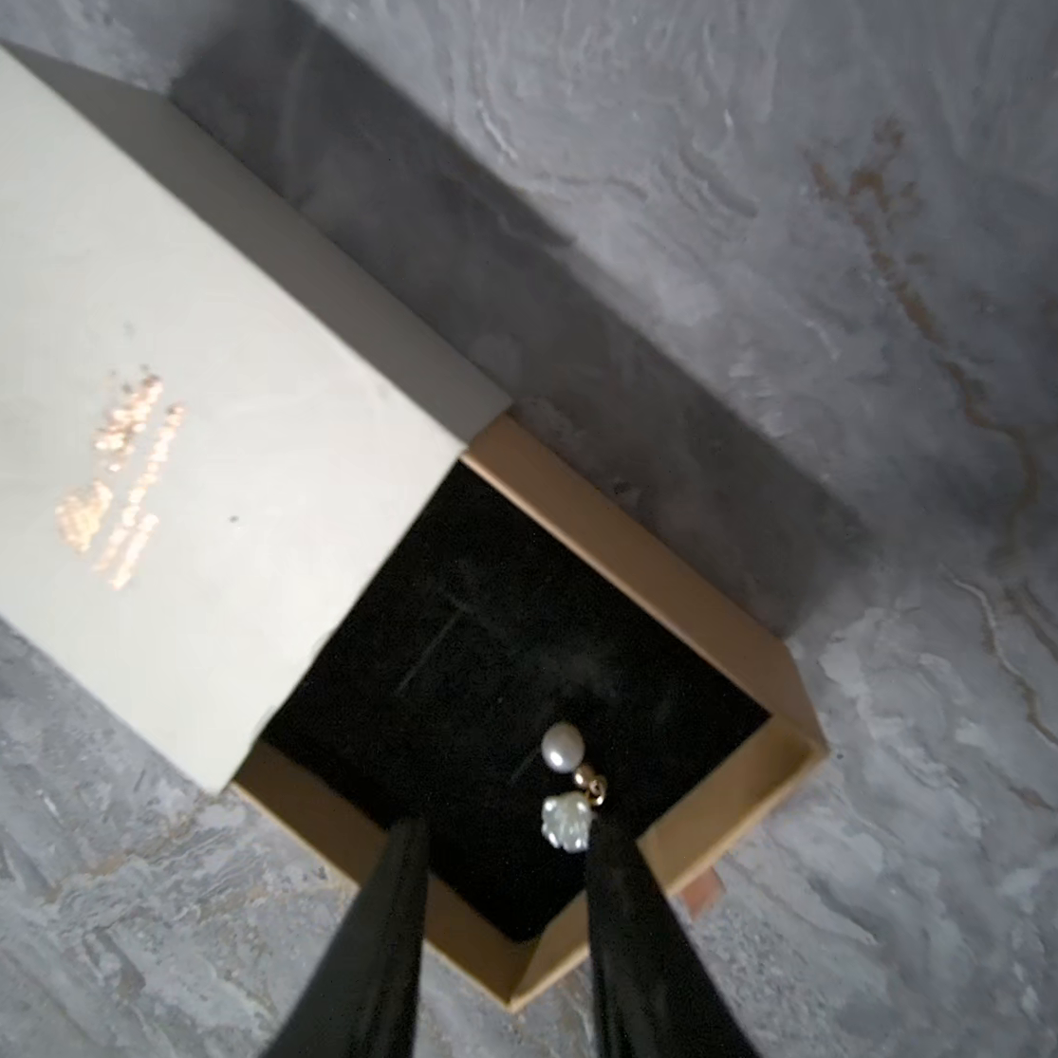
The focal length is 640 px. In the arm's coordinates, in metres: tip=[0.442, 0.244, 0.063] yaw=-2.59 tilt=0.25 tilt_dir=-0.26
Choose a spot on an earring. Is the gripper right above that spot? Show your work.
Earring: at (569, 813)
Spot straight below the gripper: (546, 722)
Offset right in the picture ≈ 0.006 m
Offset up in the picture ≈ -0.018 m
Picture right, in the arm's axes = (cos(yaw), sin(yaw)) = (cos(-2.59), sin(-2.59)) = (-0.852, -0.524)
Picture up, in the arm's axes = (-sin(yaw), cos(yaw)) = (0.524, -0.852)
Move = offset right × picture right + offset up × picture up = 0.006 × (-0.852, -0.524) + (-0.018) × (0.524, -0.852) = (-0.015, 0.012) m
Target = tip + move = (0.442, 0.244) + (-0.015, 0.012) = (0.427, 0.256) m
Length of the move = √((-0.015)² + 0.012²) = 0.019 m
Lined up (within 0.02 m)? 0.019 < 0.02, so yes
